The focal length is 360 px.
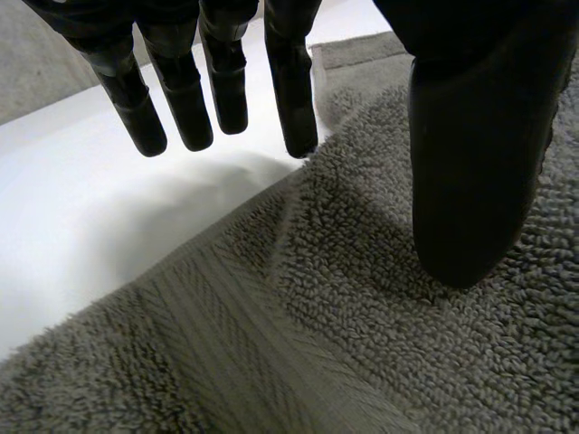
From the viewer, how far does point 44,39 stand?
1.462ft

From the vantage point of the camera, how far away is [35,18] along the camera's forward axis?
17.09 inches

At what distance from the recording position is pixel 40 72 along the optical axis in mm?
453

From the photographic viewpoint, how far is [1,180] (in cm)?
27.8

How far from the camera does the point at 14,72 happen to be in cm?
43.5

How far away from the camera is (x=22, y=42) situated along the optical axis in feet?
1.42

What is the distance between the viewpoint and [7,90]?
43.7 centimetres

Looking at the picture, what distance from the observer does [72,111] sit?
403 mm

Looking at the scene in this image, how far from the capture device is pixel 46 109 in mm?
446
